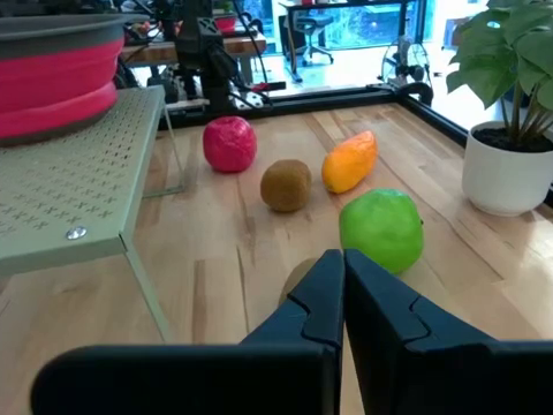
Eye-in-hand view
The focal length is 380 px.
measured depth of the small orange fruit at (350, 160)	46.6 cm
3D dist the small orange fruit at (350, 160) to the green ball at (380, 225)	17.2 cm
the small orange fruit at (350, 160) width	5.3 cm
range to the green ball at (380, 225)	30.9 cm
